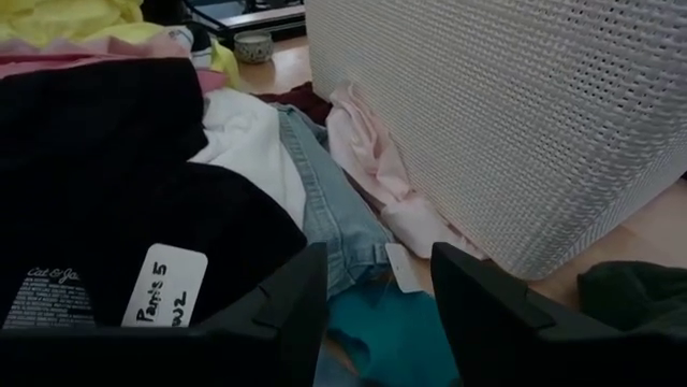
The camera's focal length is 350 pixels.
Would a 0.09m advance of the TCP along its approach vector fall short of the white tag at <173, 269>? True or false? false
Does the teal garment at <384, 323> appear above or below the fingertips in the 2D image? below
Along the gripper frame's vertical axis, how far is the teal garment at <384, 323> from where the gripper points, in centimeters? down: 9.9cm
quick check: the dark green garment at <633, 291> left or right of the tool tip right
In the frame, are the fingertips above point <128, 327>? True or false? true
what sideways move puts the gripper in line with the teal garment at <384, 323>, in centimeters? right: 1.4cm
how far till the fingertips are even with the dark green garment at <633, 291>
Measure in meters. 0.086m
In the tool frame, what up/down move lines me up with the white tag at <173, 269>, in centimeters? down: 3.8cm
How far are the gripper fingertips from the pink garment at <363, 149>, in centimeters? 22.2cm
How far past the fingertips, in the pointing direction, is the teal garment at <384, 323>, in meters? 0.084m
